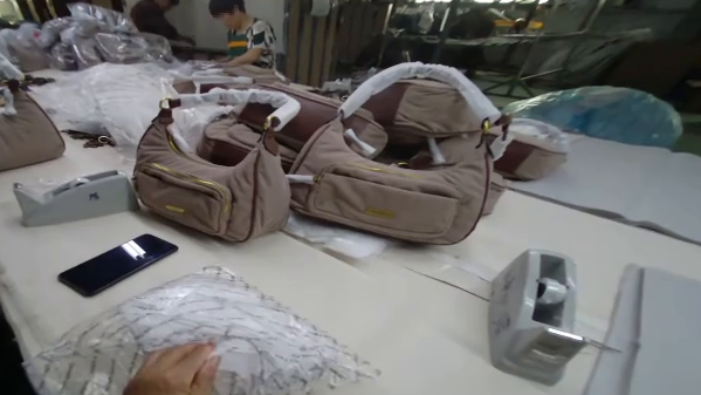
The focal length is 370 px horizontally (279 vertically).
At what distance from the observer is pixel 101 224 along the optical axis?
0.622 meters

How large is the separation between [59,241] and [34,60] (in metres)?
2.418

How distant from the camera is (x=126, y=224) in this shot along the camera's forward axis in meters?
0.636

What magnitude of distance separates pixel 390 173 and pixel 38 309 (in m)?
0.596

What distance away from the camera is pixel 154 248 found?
0.565m

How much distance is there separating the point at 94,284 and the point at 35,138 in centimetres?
64.4

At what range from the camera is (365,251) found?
63.5 cm

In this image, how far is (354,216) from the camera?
2.041ft

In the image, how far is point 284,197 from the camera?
0.601m

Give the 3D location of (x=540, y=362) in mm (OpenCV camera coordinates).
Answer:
(215, 255, 453)

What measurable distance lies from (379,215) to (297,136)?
0.248 metres

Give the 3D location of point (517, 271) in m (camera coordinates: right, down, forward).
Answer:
(0.233, 0.143, 0.578)

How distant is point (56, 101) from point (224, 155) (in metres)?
0.861

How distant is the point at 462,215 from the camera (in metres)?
0.650

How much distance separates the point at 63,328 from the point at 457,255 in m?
0.645

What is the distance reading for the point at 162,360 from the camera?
0.297 meters

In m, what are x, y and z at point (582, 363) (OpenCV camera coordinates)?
(0.293, 0.285, 0.516)

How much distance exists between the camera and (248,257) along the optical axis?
600 mm
